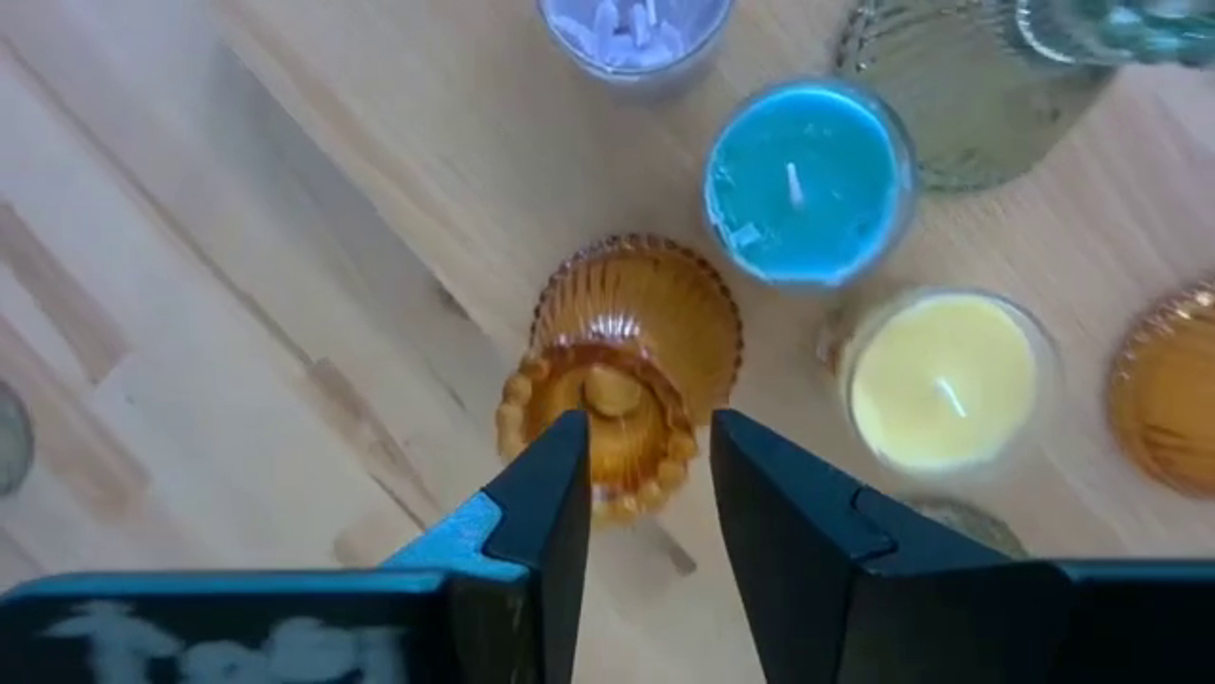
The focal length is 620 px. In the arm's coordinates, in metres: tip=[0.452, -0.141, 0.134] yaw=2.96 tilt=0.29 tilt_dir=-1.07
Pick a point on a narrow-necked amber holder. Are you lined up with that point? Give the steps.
Narrow-necked amber holder: pixel (1162, 377)
Spot straight below the gripper: (667, 428)
Error right in the picture: about 0.133 m
Error up in the picture: about -0.001 m
Picture right, in the arm's axes = (cos(yaw), sin(yaw)) = (cos(2.96), sin(2.96)) = (-0.984, 0.181)
Picture up, in the arm's axes = (-sin(yaw), cos(yaw)) = (-0.181, -0.984)
Move = error right * picture right + error up * picture up = 0.133 * (-0.984, 0.181) + (-0.001) * (-0.181, -0.984) = (-0.131, 0.025) m
Target = tip + move = (0.452, -0.141) + (-0.131, 0.025) = (0.321, -0.116) m
Length of the move = sqrt((-0.131)^2 + 0.025^2) = 0.133 m
Lined up (within 0.02 m)? 0.133 >= 0.02, so no
